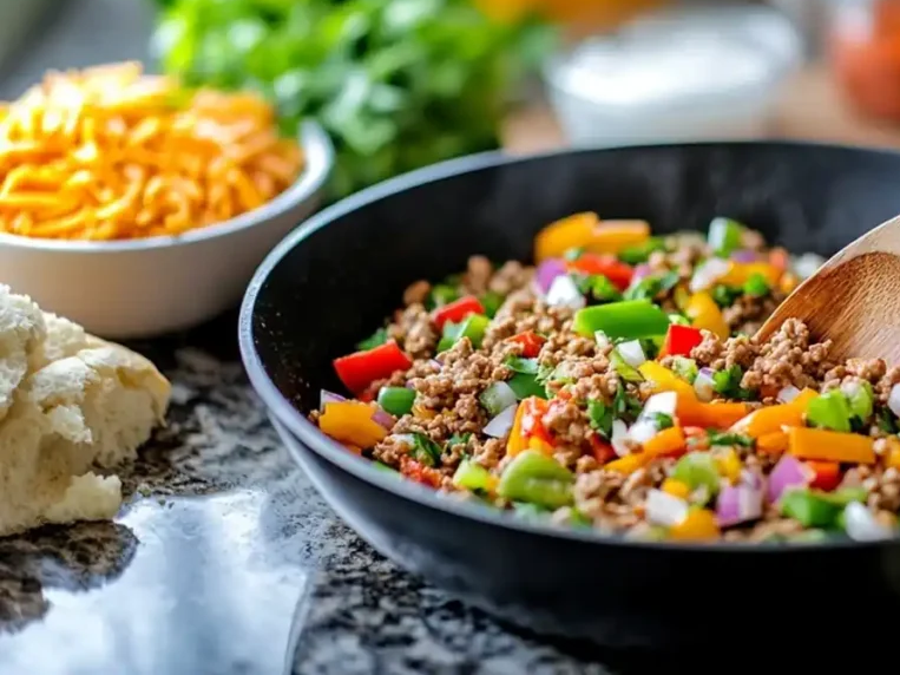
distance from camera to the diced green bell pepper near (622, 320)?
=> Around 27.1 in.
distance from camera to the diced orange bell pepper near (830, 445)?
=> Around 24.2 in.
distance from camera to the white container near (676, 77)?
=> Around 36.5 in.
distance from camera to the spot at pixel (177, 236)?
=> Around 28.9 in.
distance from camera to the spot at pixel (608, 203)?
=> Around 30.4 in.
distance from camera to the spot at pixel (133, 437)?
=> Around 27.4 in.
